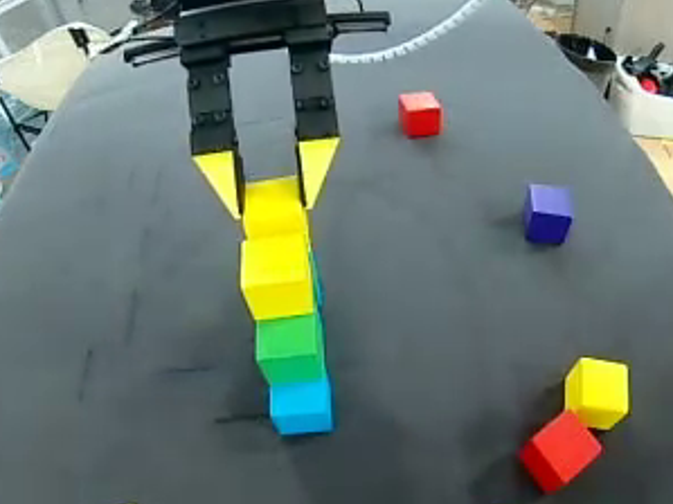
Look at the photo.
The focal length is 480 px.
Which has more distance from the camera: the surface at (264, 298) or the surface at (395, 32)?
The surface at (395, 32).
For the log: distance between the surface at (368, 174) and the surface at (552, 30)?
About 249.0 centimetres.
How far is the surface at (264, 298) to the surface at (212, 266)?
About 13.5 centimetres.
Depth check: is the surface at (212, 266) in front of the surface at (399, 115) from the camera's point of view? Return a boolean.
True
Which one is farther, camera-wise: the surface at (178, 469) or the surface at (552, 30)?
The surface at (552, 30).
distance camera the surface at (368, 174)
About 39.2 centimetres.
